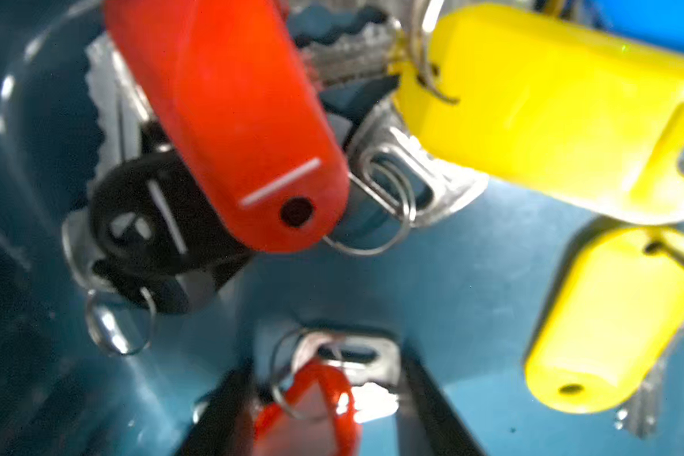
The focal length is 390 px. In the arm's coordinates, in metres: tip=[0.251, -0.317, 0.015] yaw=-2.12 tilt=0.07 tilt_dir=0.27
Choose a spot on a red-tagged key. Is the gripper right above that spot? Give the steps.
Red-tagged key: pixel (307, 444)
Where the gripper would land: (317, 392)
Error right in the picture ≈ -0.002 m
Error up in the picture ≈ 0.003 m
Picture right, in the arm's axes = (cos(yaw), sin(yaw)) = (cos(-2.12), sin(-2.12)) = (-0.522, -0.853)
Picture up, in the arm's axes = (-sin(yaw), cos(yaw)) = (0.853, -0.522)
Move = error right * picture right + error up * picture up = -0.002 * (-0.522, -0.853) + 0.003 * (0.853, -0.522) = (0.004, 0.000) m
Goal = tip + move = (0.251, -0.317) + (0.004, 0.000) = (0.255, -0.317) m
Distance to move = sqrt(0.004^2 + 0.000^2) = 0.004 m
Lined up (within 0.02 m)? 0.004 < 0.02, so yes
